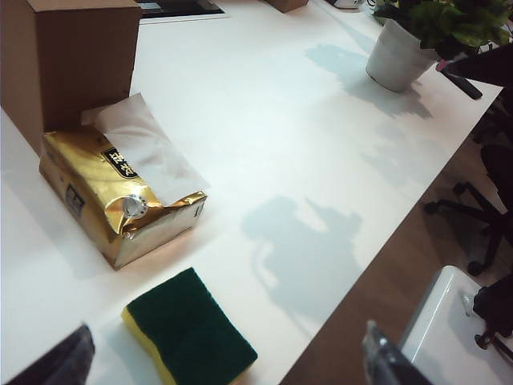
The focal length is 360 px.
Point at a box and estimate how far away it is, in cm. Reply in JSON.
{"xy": [68, 50], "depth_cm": 30.4}
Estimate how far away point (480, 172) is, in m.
2.729
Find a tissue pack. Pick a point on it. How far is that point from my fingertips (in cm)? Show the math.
Where the fingertips would meet: pixel (227, 339), depth ≈ 9.5 cm
Tissue pack: pixel (115, 206), depth ≈ 32.2 cm
Ahead = object depth − fingertip depth = 32.2 − 9.5 = 22.7 cm
Right of the fingertips ≈ -12.1 cm
Down from the fingertips ≈ -2.6 cm
Straight-line distance = √(ahead² + right² + down²) = √(22.7² + (-12.1)² + (-2.6)²) = 25.9 cm
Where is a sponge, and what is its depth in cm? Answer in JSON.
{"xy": [195, 346], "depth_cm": 30.0}
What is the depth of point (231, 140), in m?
0.534
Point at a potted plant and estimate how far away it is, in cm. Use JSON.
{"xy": [425, 31], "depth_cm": 74.7}
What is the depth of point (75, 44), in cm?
30.5
